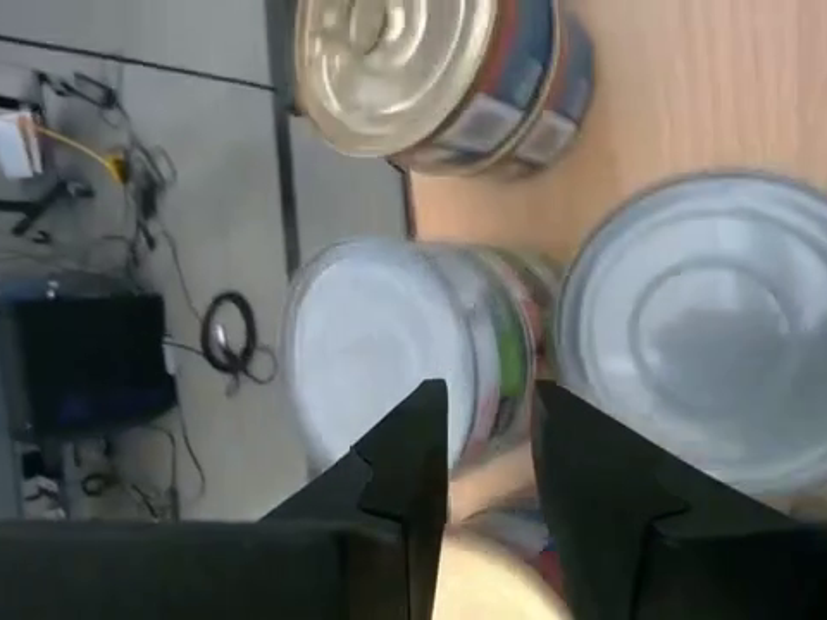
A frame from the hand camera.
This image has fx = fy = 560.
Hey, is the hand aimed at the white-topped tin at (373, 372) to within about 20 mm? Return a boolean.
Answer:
False
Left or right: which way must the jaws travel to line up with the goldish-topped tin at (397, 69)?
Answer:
Left
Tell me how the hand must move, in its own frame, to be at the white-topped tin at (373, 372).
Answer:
Left 31 mm, down 23 mm, forward 65 mm
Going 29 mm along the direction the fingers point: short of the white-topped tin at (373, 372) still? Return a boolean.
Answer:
True
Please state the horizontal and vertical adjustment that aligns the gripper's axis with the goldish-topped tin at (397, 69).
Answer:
Left 23 mm, up 69 mm
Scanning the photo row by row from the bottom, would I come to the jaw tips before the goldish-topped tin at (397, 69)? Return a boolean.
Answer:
True
